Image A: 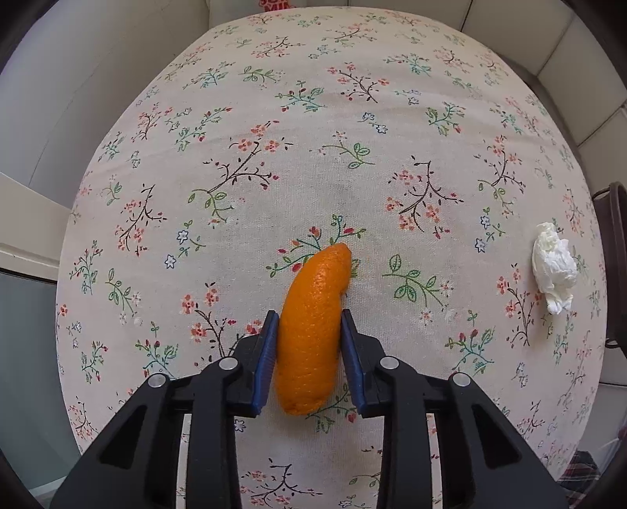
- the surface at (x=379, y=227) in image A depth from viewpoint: 13 centimeters
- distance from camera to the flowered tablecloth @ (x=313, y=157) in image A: 14 centimeters
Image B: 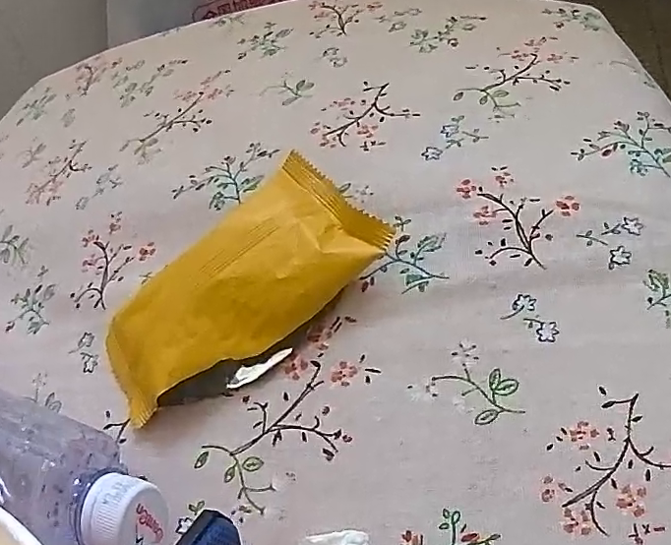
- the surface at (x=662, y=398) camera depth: 19 centimeters
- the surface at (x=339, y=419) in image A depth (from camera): 11 centimeters
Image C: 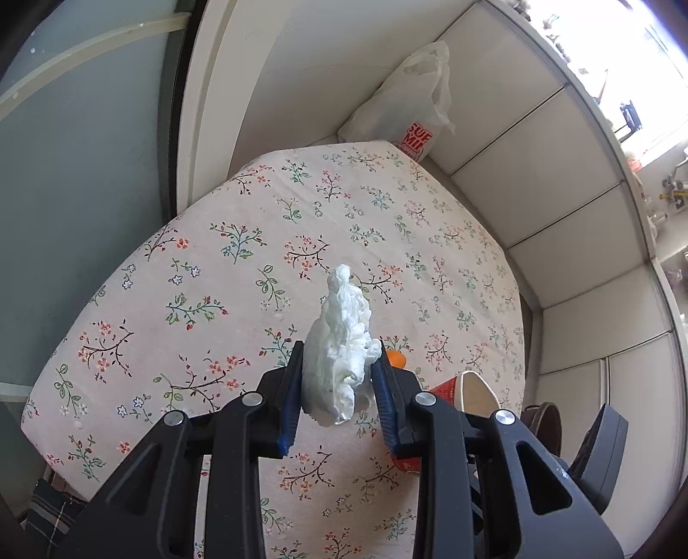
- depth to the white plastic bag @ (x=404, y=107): 63 centimeters
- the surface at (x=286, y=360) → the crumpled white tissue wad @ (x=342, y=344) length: 14 centimeters
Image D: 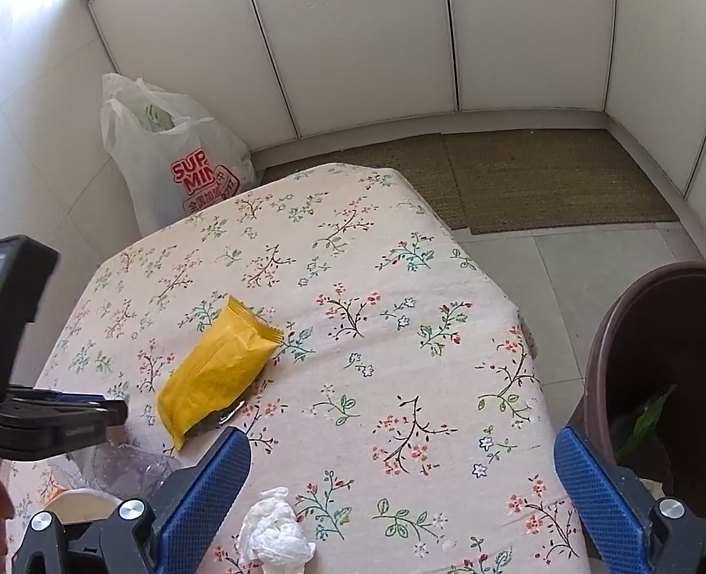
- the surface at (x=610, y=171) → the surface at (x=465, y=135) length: 38 centimeters
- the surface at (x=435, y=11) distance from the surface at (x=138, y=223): 82 centimeters
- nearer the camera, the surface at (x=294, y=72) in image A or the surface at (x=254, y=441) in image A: The surface at (x=254, y=441) in image A
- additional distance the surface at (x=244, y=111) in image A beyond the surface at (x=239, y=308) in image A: 3 centimeters
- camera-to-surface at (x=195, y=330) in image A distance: 13 centimeters
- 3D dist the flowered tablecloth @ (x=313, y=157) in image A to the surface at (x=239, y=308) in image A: 10 centimeters
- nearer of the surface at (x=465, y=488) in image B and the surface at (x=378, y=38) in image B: The surface at (x=465, y=488) in image B
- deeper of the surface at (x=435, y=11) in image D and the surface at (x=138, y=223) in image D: The surface at (x=138, y=223) in image D
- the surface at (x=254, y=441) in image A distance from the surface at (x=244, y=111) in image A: 23 centimeters
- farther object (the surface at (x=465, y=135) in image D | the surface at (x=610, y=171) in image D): The surface at (x=465, y=135) in image D
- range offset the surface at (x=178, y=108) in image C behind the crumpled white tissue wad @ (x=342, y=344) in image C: 2 centimeters
